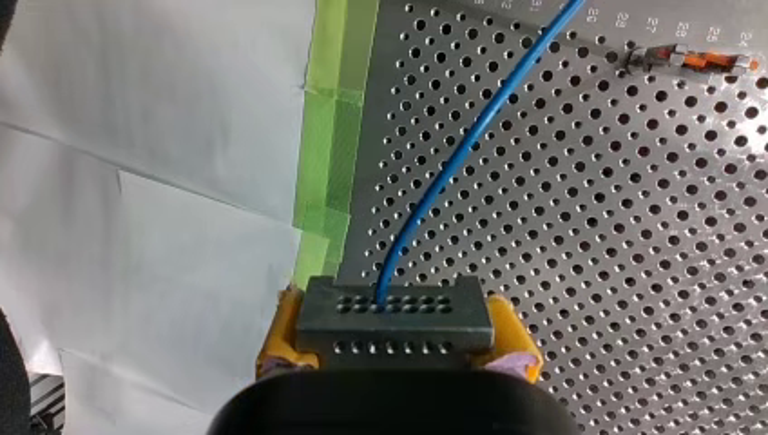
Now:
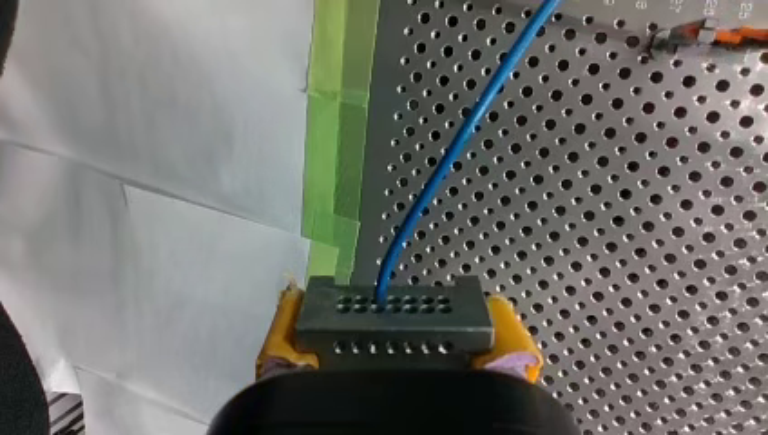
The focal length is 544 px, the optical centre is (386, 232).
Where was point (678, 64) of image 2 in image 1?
[652, 79]
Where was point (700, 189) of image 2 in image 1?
[667, 195]
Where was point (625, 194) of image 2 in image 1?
[599, 198]
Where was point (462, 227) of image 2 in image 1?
[448, 223]
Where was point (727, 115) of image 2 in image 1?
[694, 128]
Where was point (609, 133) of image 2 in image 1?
[587, 140]
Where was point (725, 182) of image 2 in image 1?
[690, 189]
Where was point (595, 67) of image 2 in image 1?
[576, 79]
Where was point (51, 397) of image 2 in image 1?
[33, 379]
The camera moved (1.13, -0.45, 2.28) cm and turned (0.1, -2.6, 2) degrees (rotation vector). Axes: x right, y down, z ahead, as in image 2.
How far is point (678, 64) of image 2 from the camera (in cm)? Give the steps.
In image 1: (652, 79)
Lens distortion: small
Without the rotation = (652, 79) rotated by (-0.1, 2.6, -2) degrees = (677, 67)
Parallax in y = 67 - 64 = 3 px, too small to triangulate
Estimated depth ~ 35.7 cm
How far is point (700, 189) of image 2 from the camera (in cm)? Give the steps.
In image 1: (667, 195)
Lens distortion: small
Without the rotation = (667, 195) rotated by (-0.1, 2.6, -2) degrees = (697, 185)
Parallax in y = 185 - 189 = -4 px, too small to triangulate
Estimated depth ~ 37.3 cm
